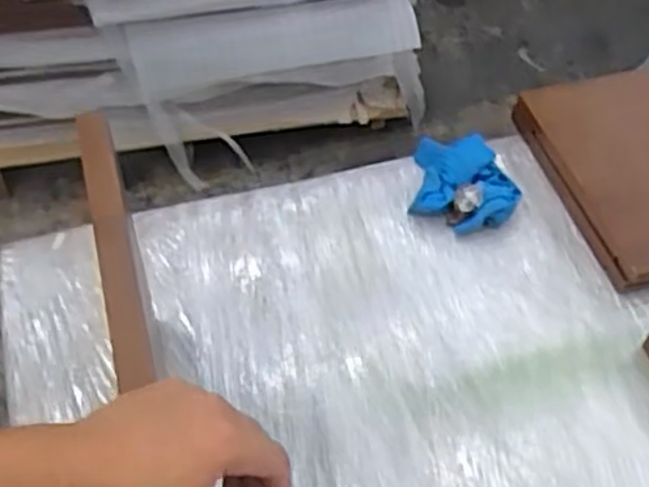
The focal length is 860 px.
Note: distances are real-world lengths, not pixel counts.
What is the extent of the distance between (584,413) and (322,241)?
0.387 meters

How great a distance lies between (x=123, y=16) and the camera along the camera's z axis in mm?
1958

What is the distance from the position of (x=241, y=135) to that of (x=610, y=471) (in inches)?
59.95

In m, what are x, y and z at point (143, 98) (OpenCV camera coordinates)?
(-0.447, -0.356, 2.123)

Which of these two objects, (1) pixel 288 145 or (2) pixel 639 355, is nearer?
(2) pixel 639 355

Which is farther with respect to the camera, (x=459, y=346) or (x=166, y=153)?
(x=166, y=153)

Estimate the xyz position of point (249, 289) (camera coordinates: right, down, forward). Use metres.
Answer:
(-0.093, 0.057, 1.063)

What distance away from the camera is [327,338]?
1020 millimetres

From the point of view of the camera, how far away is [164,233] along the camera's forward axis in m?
1.121

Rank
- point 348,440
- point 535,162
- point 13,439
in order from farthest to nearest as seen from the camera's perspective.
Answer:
point 535,162 > point 348,440 > point 13,439

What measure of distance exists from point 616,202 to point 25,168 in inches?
60.29

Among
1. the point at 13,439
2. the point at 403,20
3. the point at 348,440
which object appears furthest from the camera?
the point at 403,20

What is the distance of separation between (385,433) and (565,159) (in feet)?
1.597

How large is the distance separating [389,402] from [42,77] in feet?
4.652

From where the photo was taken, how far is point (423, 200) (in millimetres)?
1116

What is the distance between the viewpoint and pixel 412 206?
1125 mm

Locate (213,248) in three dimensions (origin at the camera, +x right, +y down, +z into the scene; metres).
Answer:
(-0.143, 0.006, 1.117)

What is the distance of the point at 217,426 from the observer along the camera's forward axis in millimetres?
510

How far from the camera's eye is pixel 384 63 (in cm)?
218.7

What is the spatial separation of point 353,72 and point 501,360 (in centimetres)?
133.4

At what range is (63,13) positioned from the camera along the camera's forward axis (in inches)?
75.83

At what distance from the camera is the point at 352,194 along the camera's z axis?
45.90 inches

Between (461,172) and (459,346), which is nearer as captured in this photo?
(459,346)
